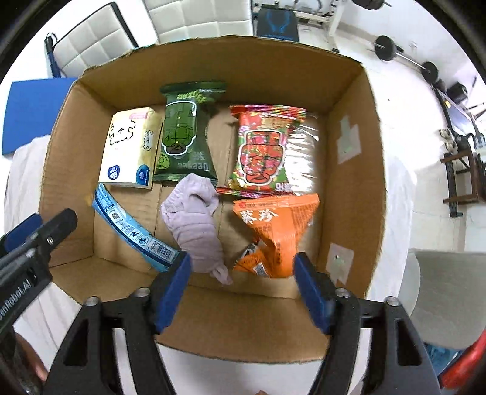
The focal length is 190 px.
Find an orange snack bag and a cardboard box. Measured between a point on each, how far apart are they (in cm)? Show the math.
Orange snack bag: pixel (279, 220), depth ≈ 16.2 cm
Cardboard box: pixel (255, 320), depth ≈ 14.9 cm
Gap in the image plane ≈ 9.6 cm
Depth gap = 16.2 - 14.9 = 1.3 cm
Total distance = sqrt(gap in the image plane^2 + depth gap^2) = sqrt(9.6^2 + 1.3^2) = 9.7 cm
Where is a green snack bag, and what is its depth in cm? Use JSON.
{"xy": [184, 150], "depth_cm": 17.9}
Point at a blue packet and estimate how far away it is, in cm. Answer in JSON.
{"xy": [161, 255], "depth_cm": 18.6}
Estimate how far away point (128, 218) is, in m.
0.200
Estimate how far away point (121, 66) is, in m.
0.113
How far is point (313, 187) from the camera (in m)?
0.202
